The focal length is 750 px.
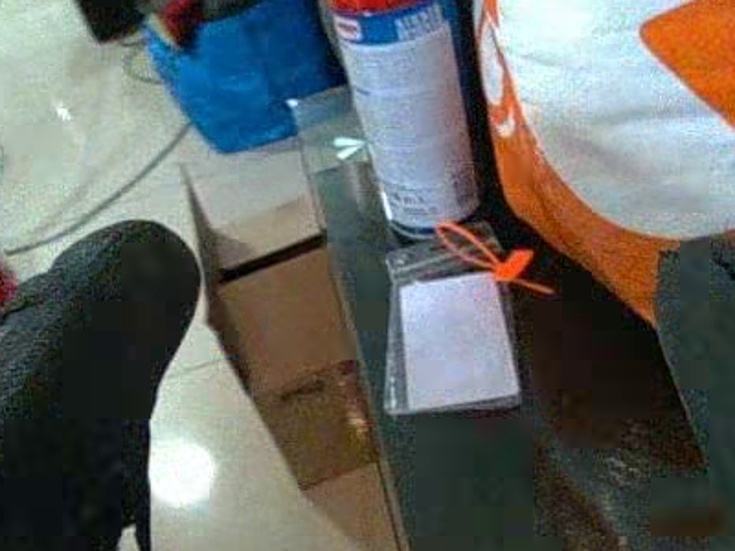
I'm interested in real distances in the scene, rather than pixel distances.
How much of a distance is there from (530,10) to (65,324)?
0.778ft

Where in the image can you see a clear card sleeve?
(454, 338)

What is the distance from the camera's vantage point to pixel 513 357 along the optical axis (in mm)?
360

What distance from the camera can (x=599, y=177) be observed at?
0.930ft

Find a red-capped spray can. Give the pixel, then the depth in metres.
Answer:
(394, 48), 0.349 metres

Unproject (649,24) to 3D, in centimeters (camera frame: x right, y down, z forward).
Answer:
(9.1, -8.1, 23.5)

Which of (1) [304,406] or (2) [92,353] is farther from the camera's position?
(1) [304,406]

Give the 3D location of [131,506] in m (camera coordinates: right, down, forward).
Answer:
(-0.025, 0.025, 0.081)

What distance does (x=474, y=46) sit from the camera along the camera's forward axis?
362mm

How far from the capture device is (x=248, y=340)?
873 millimetres

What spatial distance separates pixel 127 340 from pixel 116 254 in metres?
0.010

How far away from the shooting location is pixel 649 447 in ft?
1.040

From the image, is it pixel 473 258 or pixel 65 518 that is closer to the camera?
pixel 65 518

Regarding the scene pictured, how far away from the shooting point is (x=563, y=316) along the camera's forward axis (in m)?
0.372

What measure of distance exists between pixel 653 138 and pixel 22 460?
24.2 centimetres

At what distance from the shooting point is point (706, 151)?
255 mm

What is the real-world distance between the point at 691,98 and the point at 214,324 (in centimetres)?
66.7

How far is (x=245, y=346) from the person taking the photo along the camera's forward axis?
87.1 cm

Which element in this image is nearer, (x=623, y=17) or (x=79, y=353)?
(x=79, y=353)
